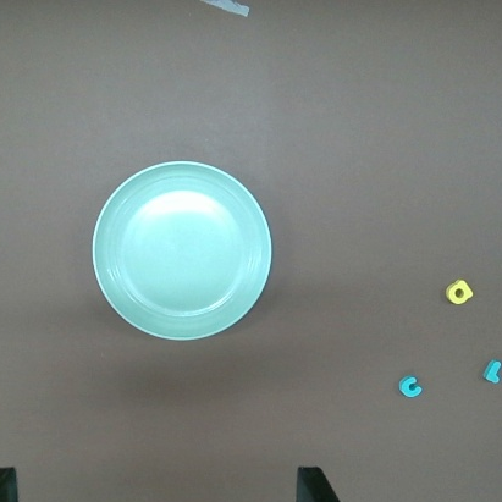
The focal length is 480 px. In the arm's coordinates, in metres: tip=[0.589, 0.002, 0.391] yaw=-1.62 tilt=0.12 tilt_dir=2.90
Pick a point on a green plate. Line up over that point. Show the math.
Green plate: pixel (183, 252)
Spot straight below the gripper: (187, 282)
Offset right in the picture ≈ -0.004 m
Offset up in the picture ≈ 0.035 m
Picture right, in the arm's axes = (cos(yaw), sin(yaw)) = (cos(-1.62), sin(-1.62)) = (-0.049, -0.999)
Picture up, in the arm's axes = (-sin(yaw), cos(yaw)) = (0.999, -0.049)
Move = offset right * picture right + offset up * picture up = -0.004 * (-0.049, -0.999) + 0.035 * (0.999, -0.049) = (0.035, 0.002) m
New position = tip + move = (0.589, 0.002) + (0.035, 0.002) = (0.624, 0.004) m
Length of the move = sqrt(0.035^2 + 0.002^2) = 0.035 m
Lined up to begin with (within 0.02 m)? 0.035 >= 0.02, so no
